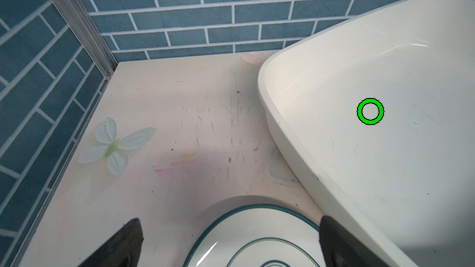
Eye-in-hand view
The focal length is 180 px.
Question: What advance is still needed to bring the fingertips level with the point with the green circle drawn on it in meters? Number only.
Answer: 0.203

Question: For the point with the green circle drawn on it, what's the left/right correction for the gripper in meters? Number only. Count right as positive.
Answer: +0.231

